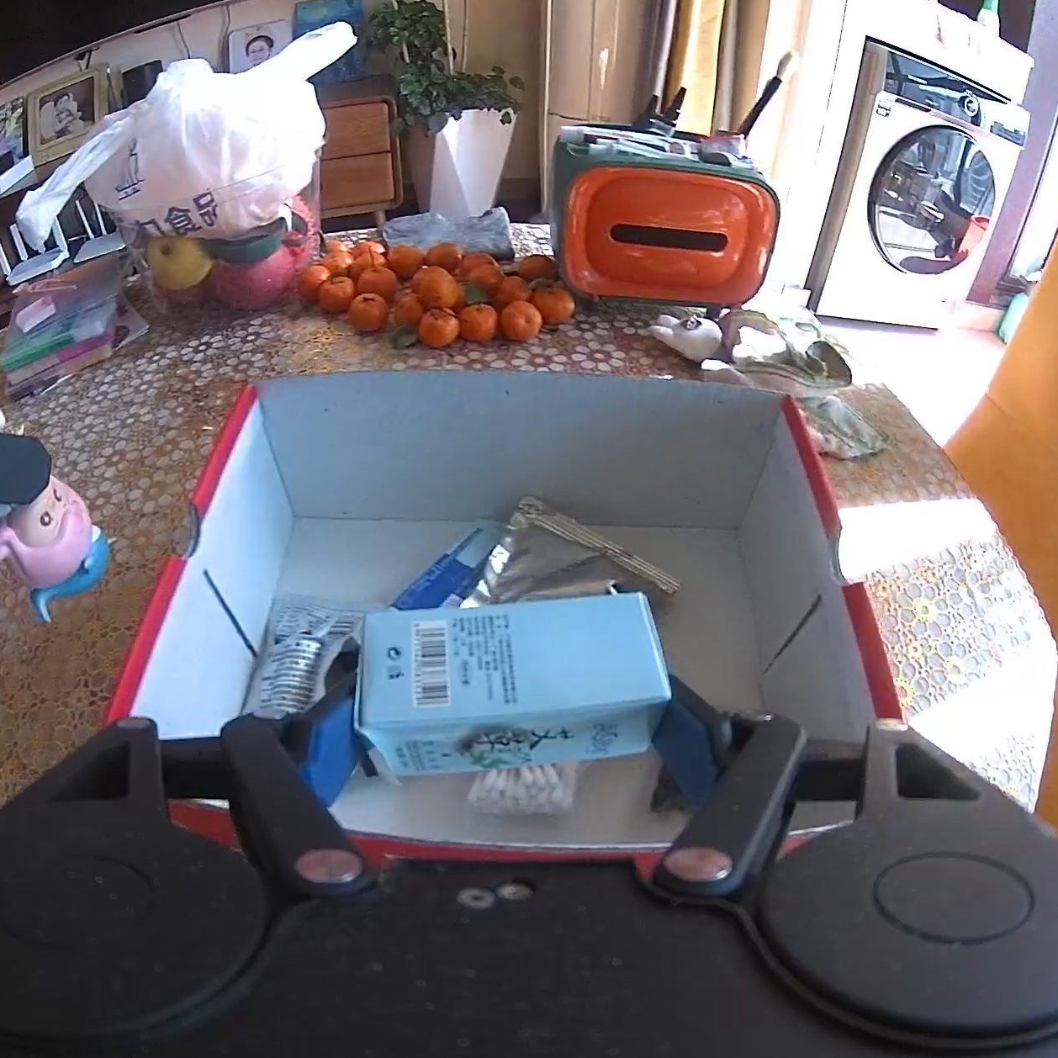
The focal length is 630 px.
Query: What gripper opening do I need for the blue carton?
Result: 1.4 inches.
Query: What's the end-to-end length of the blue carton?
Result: 2.5 inches.
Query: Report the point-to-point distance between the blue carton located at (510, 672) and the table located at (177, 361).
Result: 20.5 inches.
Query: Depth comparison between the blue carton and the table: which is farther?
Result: The table.
